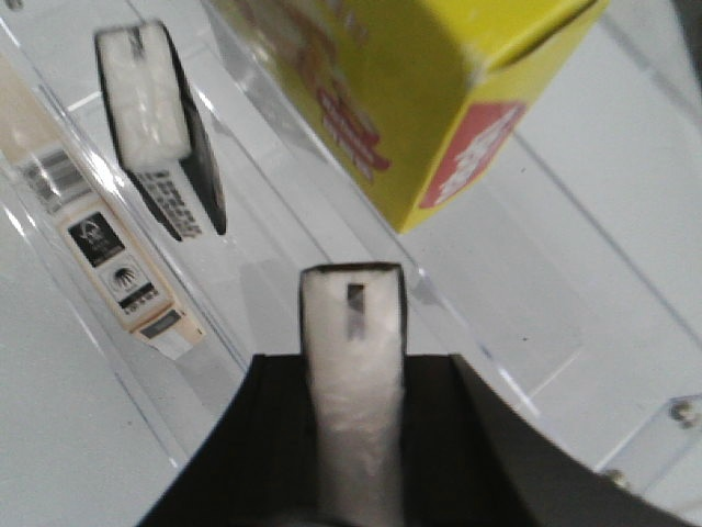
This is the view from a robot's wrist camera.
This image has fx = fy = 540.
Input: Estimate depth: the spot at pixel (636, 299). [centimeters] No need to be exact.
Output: 35 cm
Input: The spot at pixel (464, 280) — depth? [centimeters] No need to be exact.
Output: 34 cm
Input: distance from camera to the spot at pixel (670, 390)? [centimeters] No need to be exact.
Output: 33 cm
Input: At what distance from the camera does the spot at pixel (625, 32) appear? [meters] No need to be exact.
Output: 0.41 m
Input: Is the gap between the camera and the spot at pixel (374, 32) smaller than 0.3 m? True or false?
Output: true
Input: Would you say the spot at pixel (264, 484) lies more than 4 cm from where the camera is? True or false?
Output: true
